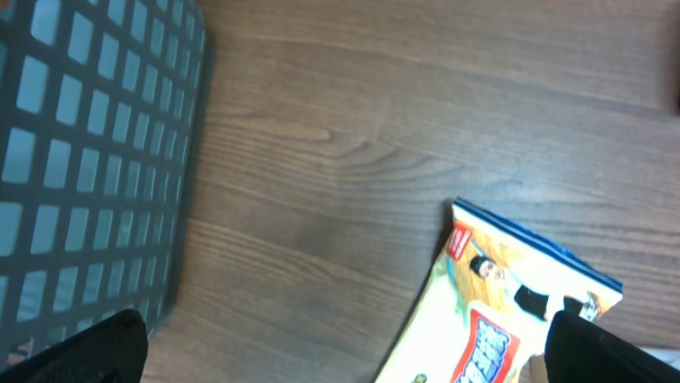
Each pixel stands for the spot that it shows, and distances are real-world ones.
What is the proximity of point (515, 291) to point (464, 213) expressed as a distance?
2.78 inches

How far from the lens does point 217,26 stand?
1.367 feet

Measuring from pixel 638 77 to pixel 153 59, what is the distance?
0.417 meters

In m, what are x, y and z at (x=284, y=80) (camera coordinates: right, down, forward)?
(-0.057, -0.115, 0.398)

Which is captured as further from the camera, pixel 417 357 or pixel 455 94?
pixel 455 94

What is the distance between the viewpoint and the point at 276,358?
1.204ft

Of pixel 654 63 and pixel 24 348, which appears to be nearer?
pixel 24 348

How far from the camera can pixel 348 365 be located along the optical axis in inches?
14.02

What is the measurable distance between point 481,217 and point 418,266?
7.8cm

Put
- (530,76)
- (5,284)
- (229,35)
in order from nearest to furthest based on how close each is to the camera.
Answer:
(5,284)
(530,76)
(229,35)

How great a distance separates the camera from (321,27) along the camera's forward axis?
399mm

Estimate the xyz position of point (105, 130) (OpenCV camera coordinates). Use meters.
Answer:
(-0.150, -0.039, 0.244)

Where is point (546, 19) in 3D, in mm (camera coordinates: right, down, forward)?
(197, -165, 366)

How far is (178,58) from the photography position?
0.324 metres

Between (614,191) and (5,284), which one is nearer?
(5,284)

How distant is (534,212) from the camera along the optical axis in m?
0.348

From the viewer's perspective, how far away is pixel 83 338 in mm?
73

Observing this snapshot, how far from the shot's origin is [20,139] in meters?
0.186

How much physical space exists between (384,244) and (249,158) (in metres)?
0.162

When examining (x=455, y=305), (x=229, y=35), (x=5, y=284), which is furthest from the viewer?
(x=229, y=35)

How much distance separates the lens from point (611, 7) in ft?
1.174

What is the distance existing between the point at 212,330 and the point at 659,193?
43.3 centimetres

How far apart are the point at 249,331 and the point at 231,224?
10.7 cm
